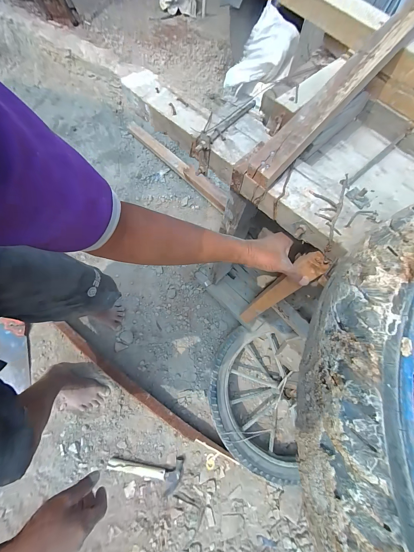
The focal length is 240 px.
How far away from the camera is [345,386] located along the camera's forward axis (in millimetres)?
172

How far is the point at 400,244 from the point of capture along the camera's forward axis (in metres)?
0.22

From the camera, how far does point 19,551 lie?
29.6 centimetres

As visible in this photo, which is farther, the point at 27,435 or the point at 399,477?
the point at 27,435

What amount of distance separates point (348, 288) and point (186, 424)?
0.84m

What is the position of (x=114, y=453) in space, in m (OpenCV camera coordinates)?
(-0.328, 0.630, 0.836)

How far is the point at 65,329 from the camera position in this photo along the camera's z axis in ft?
2.98

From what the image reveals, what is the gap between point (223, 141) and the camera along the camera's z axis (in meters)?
0.39

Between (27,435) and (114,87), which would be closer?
(27,435)

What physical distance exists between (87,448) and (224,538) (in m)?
0.56

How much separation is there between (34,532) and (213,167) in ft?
1.92

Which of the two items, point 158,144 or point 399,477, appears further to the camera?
point 158,144

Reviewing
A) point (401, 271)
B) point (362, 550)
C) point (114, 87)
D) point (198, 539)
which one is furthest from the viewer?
point (114, 87)

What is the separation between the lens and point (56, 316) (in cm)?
52.6

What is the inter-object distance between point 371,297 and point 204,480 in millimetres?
964

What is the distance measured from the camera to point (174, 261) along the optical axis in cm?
41.1

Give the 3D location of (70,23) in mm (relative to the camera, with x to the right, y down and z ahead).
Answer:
(-960, -1777, 1659)

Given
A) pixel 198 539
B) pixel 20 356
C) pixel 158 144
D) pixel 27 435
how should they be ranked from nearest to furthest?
1. pixel 27 435
2. pixel 198 539
3. pixel 20 356
4. pixel 158 144

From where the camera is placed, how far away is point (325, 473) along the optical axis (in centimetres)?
16.2

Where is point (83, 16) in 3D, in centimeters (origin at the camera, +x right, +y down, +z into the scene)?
(-88.3, -185.0, 167.7)

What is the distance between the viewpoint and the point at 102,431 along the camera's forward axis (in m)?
0.86

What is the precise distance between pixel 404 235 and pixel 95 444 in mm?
1071

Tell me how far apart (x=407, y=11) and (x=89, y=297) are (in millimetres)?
751
